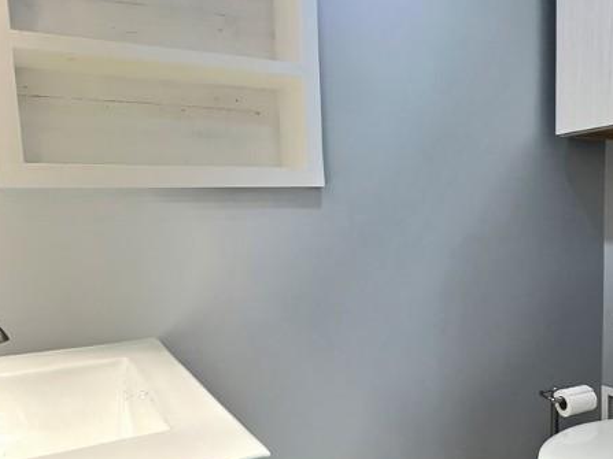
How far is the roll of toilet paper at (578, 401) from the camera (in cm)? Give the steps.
Edge pixels: (554, 405), (597, 395)
True span ≈ 14.7 cm
Apparent span = √((597 − 554)² + (405 − 395)²) = 44 px
Focal length ≈ 560 px
Distance from the camera = focal length × true span ÷ apparent span = 560 × 14.7 ÷ 44 = 187.1 cm
